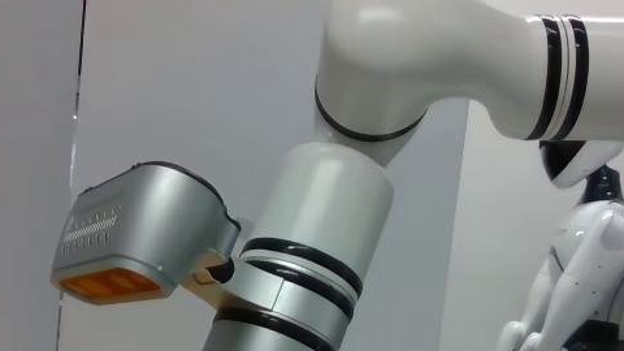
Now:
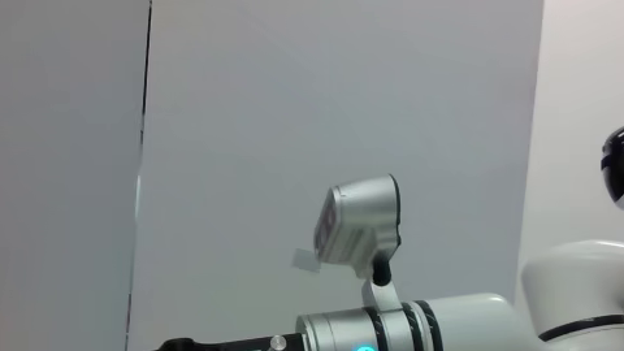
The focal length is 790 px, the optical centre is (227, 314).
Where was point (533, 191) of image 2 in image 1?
[473, 168]
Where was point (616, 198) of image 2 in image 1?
[553, 177]
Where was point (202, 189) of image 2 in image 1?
[139, 152]
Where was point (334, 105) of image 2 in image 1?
[274, 71]
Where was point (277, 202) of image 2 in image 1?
[215, 168]
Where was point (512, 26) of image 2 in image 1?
out of view
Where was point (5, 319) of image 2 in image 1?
out of view
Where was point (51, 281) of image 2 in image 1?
out of view
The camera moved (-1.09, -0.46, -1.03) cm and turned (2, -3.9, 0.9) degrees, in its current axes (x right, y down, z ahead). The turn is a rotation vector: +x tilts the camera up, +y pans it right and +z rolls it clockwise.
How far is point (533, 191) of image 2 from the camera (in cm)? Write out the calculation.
In image 1: (473, 168)
Lens distortion: small
With the camera's turn undone = (473, 168) rotated by (-2, 3.9, -0.9) degrees = (530, 189)
Parallax in x = 530 - 533 = -3 px, too small to triangulate
Depth ~ 229.6 cm
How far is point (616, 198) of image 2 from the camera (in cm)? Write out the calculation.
In image 1: (553, 177)
Lens distortion: small
With the camera's turn undone = (553, 177) rotated by (-2, 3.9, -0.9) degrees = (614, 196)
Parallax in x = 614 - 616 = -2 px, too small to triangulate
Depth ~ 189.2 cm
